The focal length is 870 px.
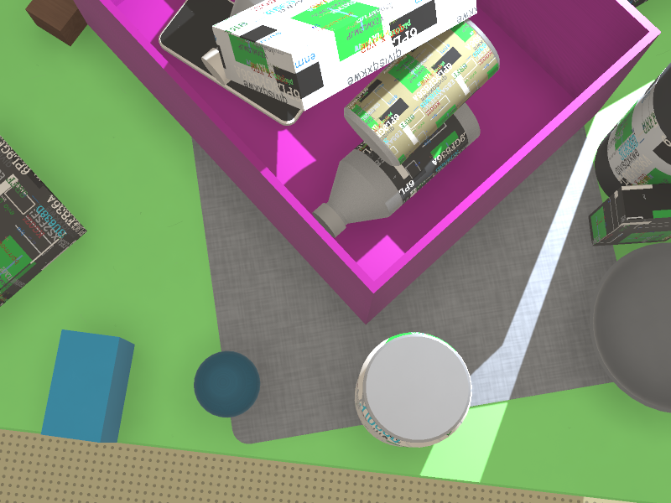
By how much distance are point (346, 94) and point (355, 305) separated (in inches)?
8.40

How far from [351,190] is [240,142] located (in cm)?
13.9

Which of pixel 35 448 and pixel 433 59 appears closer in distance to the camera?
pixel 433 59

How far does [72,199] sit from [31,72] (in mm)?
137

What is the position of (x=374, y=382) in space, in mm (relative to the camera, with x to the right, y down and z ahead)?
(28, 95, 633)

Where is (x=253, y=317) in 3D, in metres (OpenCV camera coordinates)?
(-0.074, 0.060, 0.792)

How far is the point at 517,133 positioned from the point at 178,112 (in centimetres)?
31.6

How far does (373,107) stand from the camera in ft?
2.274

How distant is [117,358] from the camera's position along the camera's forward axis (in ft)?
2.405

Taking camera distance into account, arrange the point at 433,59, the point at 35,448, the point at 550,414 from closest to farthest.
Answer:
1. the point at 433,59
2. the point at 550,414
3. the point at 35,448

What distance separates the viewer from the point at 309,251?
29.11 inches

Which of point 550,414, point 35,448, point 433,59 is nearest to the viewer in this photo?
point 433,59

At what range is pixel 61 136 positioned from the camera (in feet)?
2.725

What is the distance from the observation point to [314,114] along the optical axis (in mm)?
830

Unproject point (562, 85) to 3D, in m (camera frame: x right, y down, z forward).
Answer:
(0.216, -0.158, 0.834)

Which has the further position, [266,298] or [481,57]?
[266,298]

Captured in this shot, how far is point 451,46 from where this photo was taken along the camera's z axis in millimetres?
690

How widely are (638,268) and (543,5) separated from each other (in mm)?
248

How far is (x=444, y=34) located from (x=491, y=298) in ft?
0.802

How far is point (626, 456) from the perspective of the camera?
2.515ft

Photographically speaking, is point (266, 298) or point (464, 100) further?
point (266, 298)

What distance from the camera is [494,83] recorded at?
2.745ft

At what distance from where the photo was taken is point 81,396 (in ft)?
2.369
